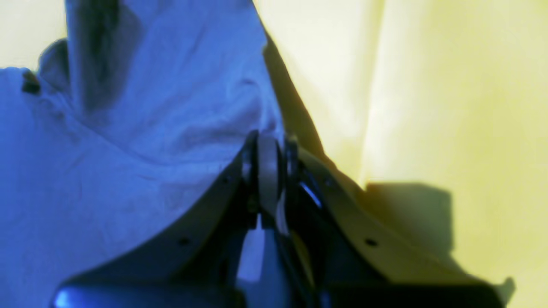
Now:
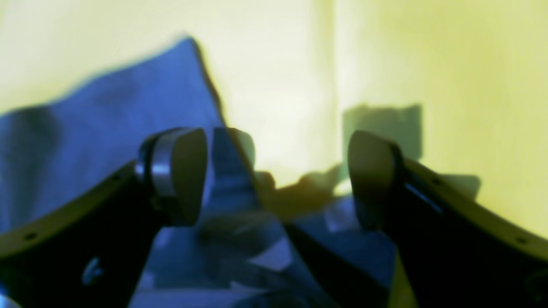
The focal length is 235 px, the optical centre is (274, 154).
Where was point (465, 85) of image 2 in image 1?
[503, 154]
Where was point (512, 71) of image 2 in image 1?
out of view
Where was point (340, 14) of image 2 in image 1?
[389, 66]
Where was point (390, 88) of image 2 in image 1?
[426, 139]
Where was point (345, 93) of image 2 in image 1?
[380, 134]
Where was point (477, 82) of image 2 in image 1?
[516, 154]
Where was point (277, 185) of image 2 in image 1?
hidden
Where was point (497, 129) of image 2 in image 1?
[533, 205]
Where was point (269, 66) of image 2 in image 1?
[315, 95]
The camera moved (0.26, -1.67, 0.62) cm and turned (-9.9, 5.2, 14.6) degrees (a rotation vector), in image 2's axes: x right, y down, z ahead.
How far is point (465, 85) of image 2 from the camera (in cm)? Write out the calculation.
In image 1: (503, 154)
Lens distortion: small
Without the rotation = (503, 154) rotated by (9.9, -5.2, -14.6) degrees = (460, 62)
Parallax in y = 62 - 85 = -23 px
Pixels from centre = 62 - 154 = -92 px
Depth = (focal length · move down - pixels from centre · move ahead) / parallax = (235 · (-1.67) - (-92) · 0.62) / (-23) = (-392.45 - (-57.04)) / (-23) = -335.41 / (-23) = 14.6 cm
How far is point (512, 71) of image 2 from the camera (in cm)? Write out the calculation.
In image 1: out of view, so can't triangulate
Estimated depth ≈ 14.1 cm
